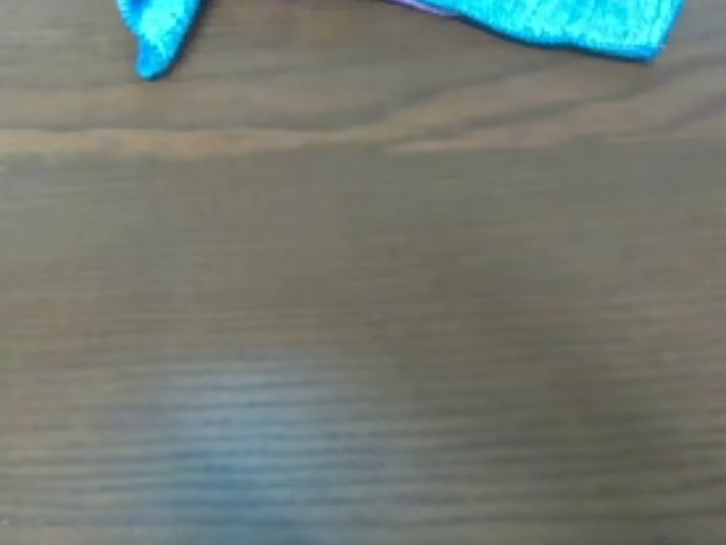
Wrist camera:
Q: If I'm looking through this camera, how far away is pixel (711, 543) (centimetres)? Number only.
A: 22.8
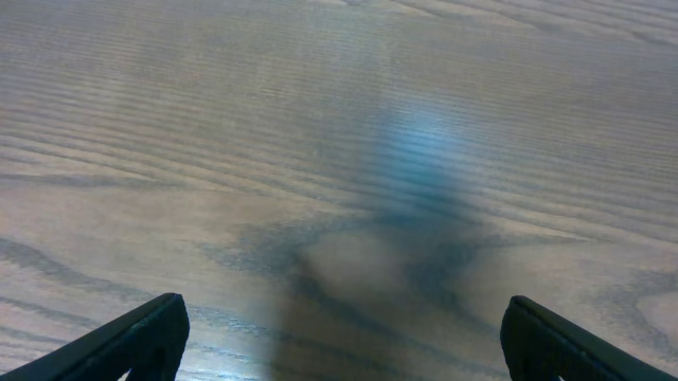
Q: If I'm looking through this camera, how far away is pixel (396, 276) (centimetres)? Number only.
A: 19.5
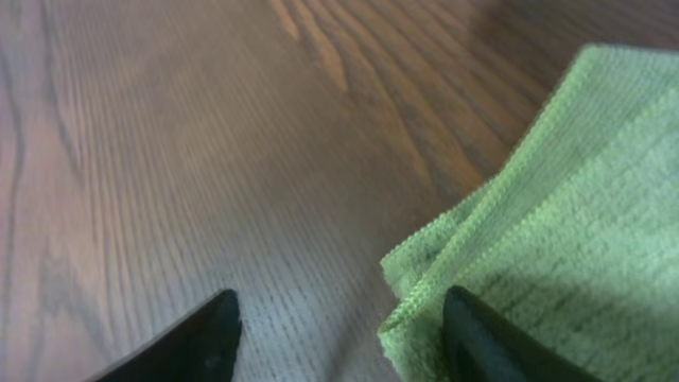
Q: If I'm looking through this camera, how far away is pixel (506, 137) (centimetres)? Number only.
A: 15.1
